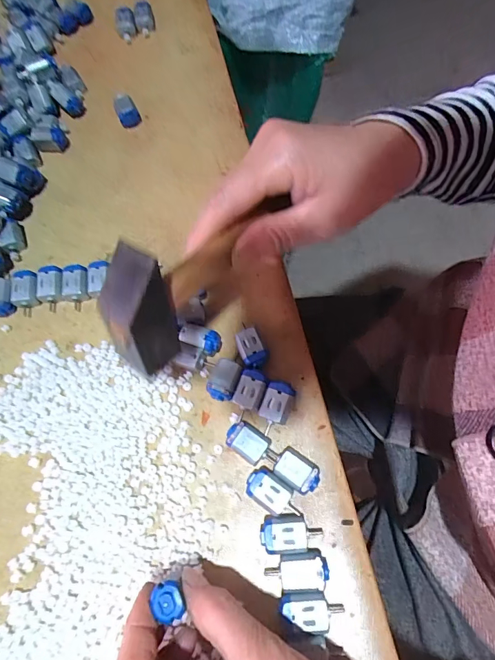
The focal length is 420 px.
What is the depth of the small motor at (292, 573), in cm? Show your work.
Edge pixels: (264, 570), (329, 570)
True size ≈ 3.7 cm
Apparent size = 329 - 264 = 65 px
Distance from the camera = focal length · true size / apparent size = 420 · 3.7 / 65 = 23.9 cm
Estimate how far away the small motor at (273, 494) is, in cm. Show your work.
Edge pixels: (253, 471), (301, 514)
True size ≈ 4.0 cm
Apparent size = √((301 - 253)² + (514 - 471)²) = 64 px
Distance from the camera = focal length · true size / apparent size = 420 · 4.0 / 64 = 26.2 cm
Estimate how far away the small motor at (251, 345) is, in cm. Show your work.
Edge pixels: (241, 329), (261, 368)
True size ≈ 3.1 cm
Apparent size = √((261 - 241)² + (368 - 329)²) = 44 px
Distance from the camera = focal length · true size / apparent size = 420 · 3.1 / 44 = 29.6 cm
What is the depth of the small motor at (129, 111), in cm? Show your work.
Edge pixels: (119, 95), (134, 128)
True size ≈ 3.4 cm
Apparent size = √((134 - 119)² + (128 - 95)²) = 36 px
Distance from the camera = focal length · true size / apparent size = 420 · 3.4 / 36 = 39.7 cm
